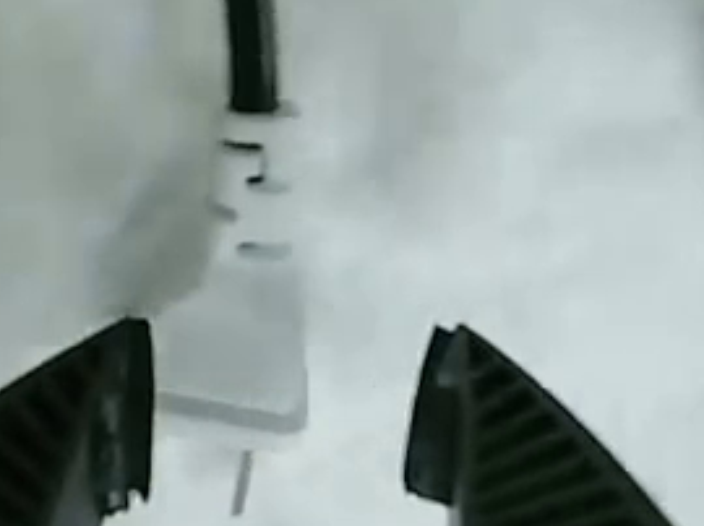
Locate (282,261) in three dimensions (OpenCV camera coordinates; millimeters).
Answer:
(-8, 0, 137)

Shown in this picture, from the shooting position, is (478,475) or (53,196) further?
(53,196)

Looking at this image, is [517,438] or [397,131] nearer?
[517,438]

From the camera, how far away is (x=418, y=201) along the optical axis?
0.14m

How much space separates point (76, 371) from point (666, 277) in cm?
7.0

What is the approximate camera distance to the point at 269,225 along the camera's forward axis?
13.5 centimetres

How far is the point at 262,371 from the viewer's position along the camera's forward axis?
142 mm

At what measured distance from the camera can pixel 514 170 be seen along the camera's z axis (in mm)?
136

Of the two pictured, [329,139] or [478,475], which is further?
[329,139]

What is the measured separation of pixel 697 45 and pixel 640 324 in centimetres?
3.4

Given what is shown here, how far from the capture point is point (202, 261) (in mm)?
137

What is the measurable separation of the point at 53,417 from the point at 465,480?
0.04 m

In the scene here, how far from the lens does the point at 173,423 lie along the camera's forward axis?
5.62 inches

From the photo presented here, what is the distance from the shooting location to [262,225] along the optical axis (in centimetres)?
13.5

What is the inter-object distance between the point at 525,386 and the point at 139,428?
41 mm

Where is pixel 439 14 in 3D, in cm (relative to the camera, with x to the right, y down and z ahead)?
(0.9, -2.7, 12.7)

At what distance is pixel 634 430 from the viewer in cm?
15.2

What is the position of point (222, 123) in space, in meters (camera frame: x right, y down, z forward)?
(-0.014, -0.016, 0.130)

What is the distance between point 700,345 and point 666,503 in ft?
0.08

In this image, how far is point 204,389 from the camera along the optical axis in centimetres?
14.2

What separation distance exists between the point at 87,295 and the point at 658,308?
2.68 inches
